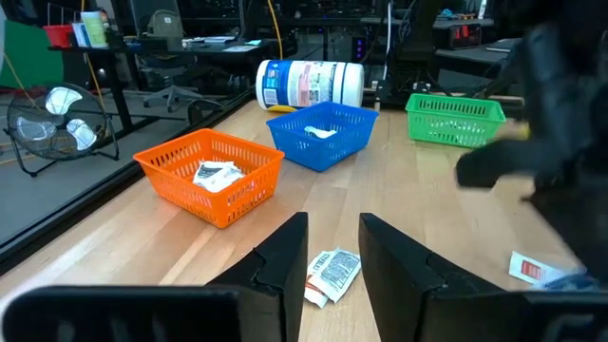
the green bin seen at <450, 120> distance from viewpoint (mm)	510
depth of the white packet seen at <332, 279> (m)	0.267
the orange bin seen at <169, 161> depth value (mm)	411
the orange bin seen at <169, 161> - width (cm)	17.2
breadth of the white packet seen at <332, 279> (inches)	1.2
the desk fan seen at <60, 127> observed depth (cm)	196.5
